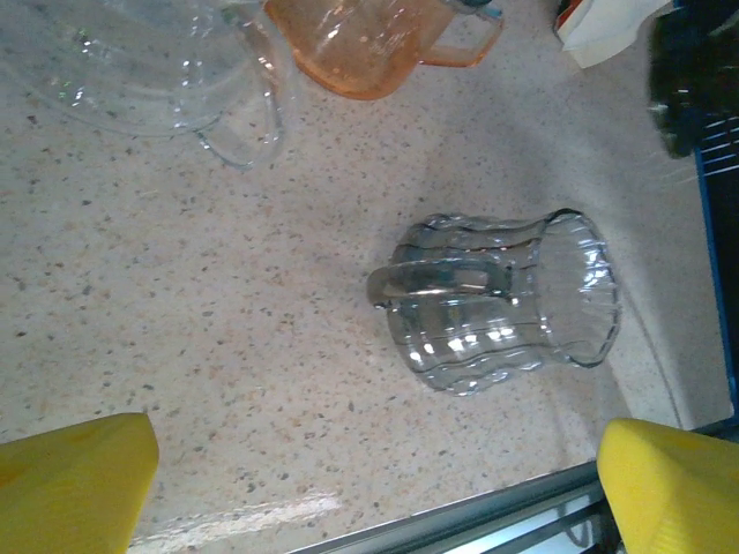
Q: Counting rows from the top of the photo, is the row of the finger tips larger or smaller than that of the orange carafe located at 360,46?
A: larger
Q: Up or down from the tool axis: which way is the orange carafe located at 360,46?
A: up
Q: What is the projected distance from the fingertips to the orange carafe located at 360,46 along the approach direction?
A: 7 inches
